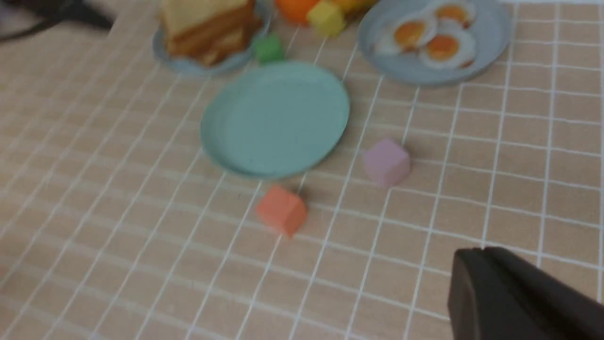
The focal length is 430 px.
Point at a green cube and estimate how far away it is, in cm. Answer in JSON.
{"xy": [269, 52], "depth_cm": 57.1}
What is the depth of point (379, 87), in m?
0.539
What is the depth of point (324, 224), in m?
0.451
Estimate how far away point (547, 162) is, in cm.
43.5
